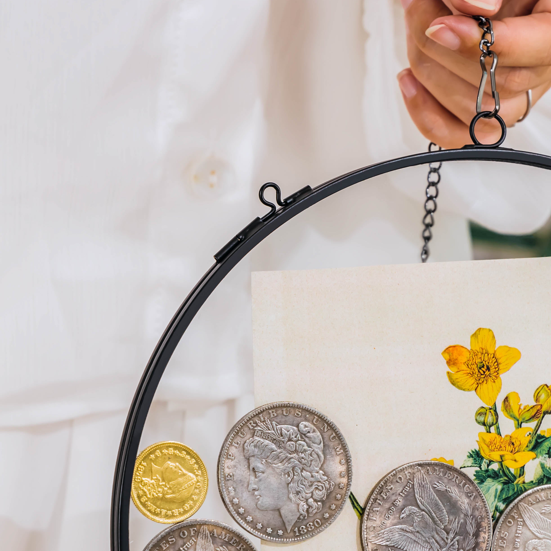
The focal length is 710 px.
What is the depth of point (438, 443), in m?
0.202
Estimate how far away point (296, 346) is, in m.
0.196
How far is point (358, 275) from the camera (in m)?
0.201
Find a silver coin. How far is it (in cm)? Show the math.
Location: (284, 472)
Endpoints: (283, 542), (285, 402)
Size in pixels = sqrt((285 - 283)**2 + (542 - 402)**2) = 140 px
Actual size ~ 3.8 cm
Depth = focal length * actual size / size in pixels = 710 * 3.8 / 140 = 19.3 cm
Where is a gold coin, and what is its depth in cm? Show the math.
Location: (169, 482)
Endpoints: (166, 522), (171, 441)
Size in pixels = sqrt((171 - 166)**2 + (522 - 441)**2) = 81 px
Actual size ~ 2.2 cm
Depth = focal length * actual size / size in pixels = 710 * 2.2 / 81 = 19.3 cm
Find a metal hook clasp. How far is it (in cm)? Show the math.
Location: (491, 83)
Endpoints: (488, 50), (488, 117)
Size in pixels = 117 - 50 = 67 px
Actual size ~ 2.0 cm
Depth = focal length * actual size / size in pixels = 710 * 2.0 / 67 = 21.2 cm
